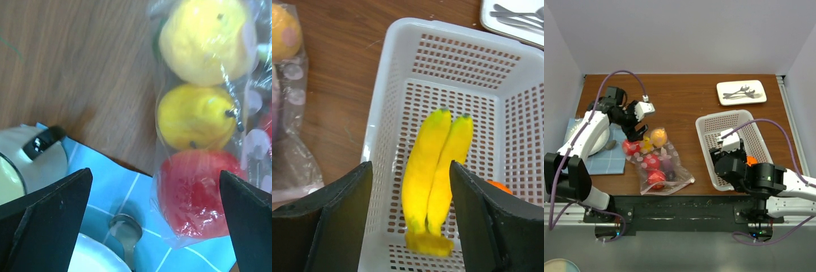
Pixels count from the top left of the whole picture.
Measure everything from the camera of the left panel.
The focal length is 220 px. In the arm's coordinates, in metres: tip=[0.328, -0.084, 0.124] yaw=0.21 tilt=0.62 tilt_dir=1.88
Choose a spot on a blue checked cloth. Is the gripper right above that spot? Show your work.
Blue checked cloth: at (141, 226)
Going straight down, the gripper lands at: (165, 137)
Error right in the picture: about -0.030 m
Error up in the picture: about -0.118 m
Picture right, in the arm's axes = (cos(yaw), sin(yaw)) = (cos(0.21), sin(0.21)) = (0.978, 0.208)
Picture up, in the arm's axes = (-sin(yaw), cos(yaw)) = (-0.208, 0.978)
Move = error right * picture right + error up * picture up = -0.030 * (0.978, 0.208) + (-0.118) * (-0.208, 0.978) = (-0.005, -0.122) m
New position = tip + move = (0.328, -0.084) + (-0.005, -0.122) = (0.323, -0.206) m
Distance to move = sqrt((-0.005)^2 + (-0.122)^2) = 0.122 m
Lined up (within 0.02 m)? 0.122 >= 0.02, so no
